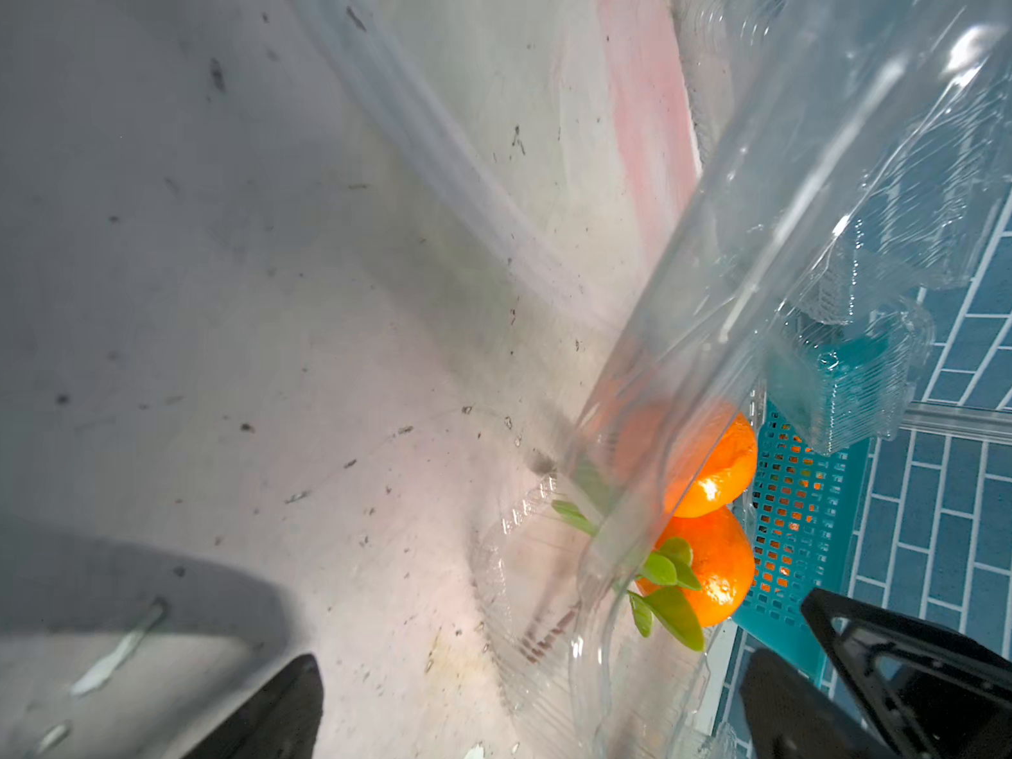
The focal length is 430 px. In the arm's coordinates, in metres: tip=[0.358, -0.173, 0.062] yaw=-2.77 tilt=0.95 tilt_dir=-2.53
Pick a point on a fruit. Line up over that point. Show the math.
Fruit: pixel (724, 563)
Spot straight below the gripper: (398, 571)
Gap right in the image ≈ 0.112 m
Gap up in the image ≈ -0.033 m
Image right, in the arm's axes = (cos(yaw), sin(yaw)) = (cos(-2.77), sin(-2.77)) = (-0.932, -0.363)
Image up, in the arm's axes = (-sin(yaw), cos(yaw)) = (0.363, -0.932)
Move = gap right × image right + gap up × image up = 0.112 × (-0.932, -0.363) + (-0.033) × (0.363, -0.932) = (-0.116, -0.010) m
Goal = tip + move = (0.358, -0.173) + (-0.116, -0.010) = (0.242, -0.183) m
Length of the move = √((-0.116)² + (-0.010)²) = 0.116 m
Lined up already (within 0.02 m)? 0.116 ≥ 0.02, so no
